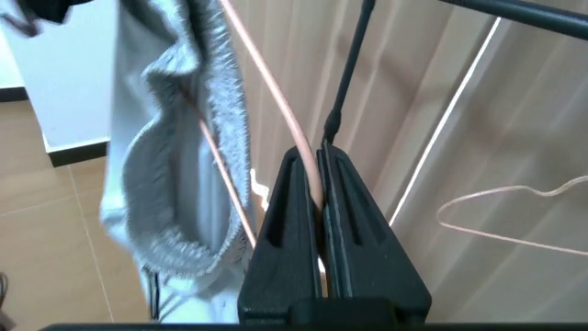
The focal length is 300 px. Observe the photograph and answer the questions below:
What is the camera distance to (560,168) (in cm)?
52.6

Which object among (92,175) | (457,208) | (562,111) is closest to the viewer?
(562,111)

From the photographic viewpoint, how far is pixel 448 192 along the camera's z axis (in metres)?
0.694

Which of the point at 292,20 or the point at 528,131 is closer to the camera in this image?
the point at 528,131

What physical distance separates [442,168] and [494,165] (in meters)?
0.106

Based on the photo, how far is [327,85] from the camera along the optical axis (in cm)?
81.4

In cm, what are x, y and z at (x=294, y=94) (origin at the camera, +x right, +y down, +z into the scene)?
(0.8, -22.4, 92.0)

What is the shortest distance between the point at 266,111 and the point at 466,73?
2.120ft

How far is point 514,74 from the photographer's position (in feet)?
1.706

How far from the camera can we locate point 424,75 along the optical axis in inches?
24.76

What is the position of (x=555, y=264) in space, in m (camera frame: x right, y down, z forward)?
(0.536, 0.199, 0.592)

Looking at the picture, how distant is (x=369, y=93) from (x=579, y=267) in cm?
55.2

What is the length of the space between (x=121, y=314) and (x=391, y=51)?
1204 mm

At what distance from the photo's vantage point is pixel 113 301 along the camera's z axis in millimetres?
1067

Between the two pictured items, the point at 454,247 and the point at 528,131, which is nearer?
the point at 528,131

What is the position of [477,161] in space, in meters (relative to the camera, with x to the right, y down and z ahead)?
(0.394, -0.011, 0.623)

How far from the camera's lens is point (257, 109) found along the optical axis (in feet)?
3.596

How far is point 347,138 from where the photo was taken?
0.845m

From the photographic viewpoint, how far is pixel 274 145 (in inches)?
43.32

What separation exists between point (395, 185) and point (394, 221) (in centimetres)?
11.9

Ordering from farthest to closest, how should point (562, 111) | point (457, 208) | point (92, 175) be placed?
1. point (92, 175)
2. point (457, 208)
3. point (562, 111)

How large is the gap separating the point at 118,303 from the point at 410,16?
1276 millimetres

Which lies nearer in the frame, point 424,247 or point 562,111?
point 562,111
